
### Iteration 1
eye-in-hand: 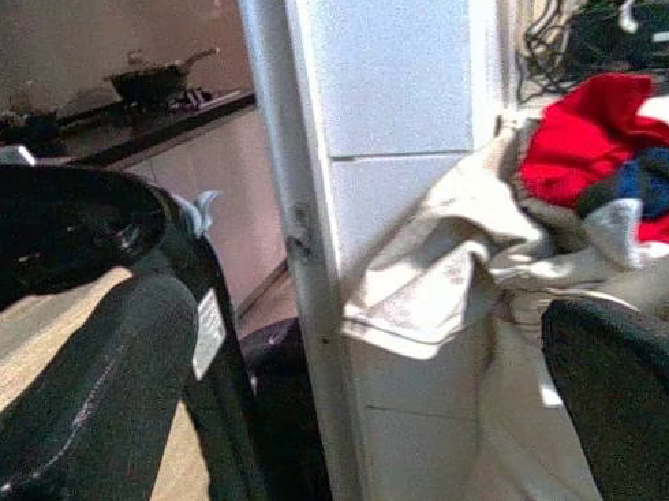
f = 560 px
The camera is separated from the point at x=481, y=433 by 44.5 cm.
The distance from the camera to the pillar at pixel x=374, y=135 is 46.7 cm.
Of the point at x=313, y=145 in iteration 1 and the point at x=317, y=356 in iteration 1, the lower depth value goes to the point at x=313, y=145 in iteration 1.

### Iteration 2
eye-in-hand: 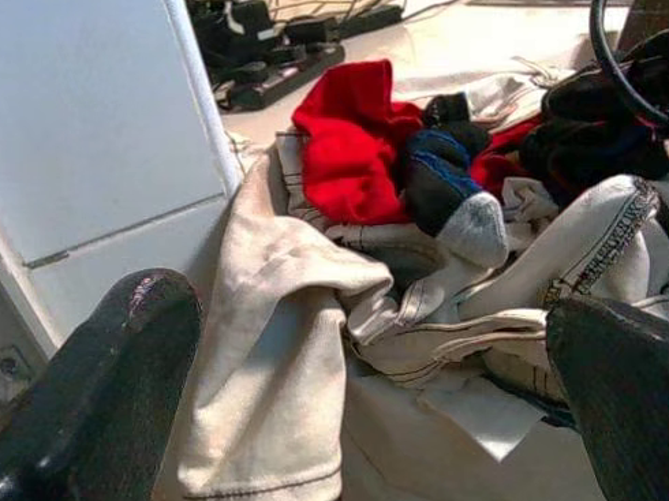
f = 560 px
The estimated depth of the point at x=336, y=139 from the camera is 34.0 cm.

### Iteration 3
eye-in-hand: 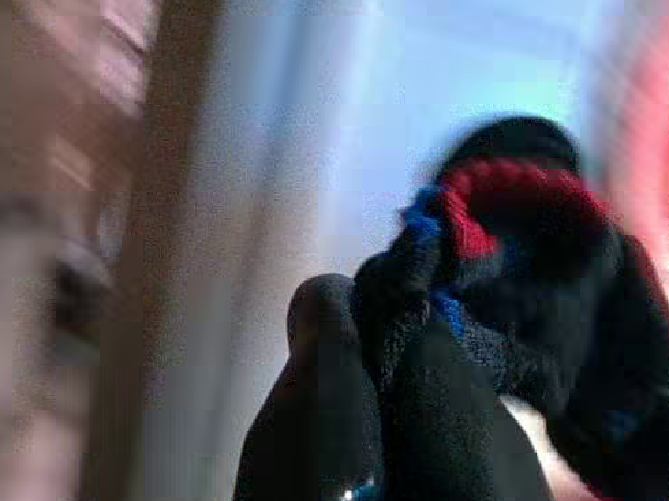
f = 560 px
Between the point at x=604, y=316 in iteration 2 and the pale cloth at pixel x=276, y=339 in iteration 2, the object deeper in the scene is the pale cloth at pixel x=276, y=339 in iteration 2.
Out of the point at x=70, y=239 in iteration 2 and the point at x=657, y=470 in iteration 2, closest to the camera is the point at x=657, y=470 in iteration 2.
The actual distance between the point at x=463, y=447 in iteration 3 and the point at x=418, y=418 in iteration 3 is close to 0.6 cm.
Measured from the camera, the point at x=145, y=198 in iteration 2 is 31.7 cm away.
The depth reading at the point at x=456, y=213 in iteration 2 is 27.5 cm.
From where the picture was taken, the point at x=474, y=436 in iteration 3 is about 5.9 cm away.
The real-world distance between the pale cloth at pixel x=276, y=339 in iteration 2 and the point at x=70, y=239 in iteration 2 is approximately 13.9 cm.
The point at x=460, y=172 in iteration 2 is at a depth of 30.0 cm.
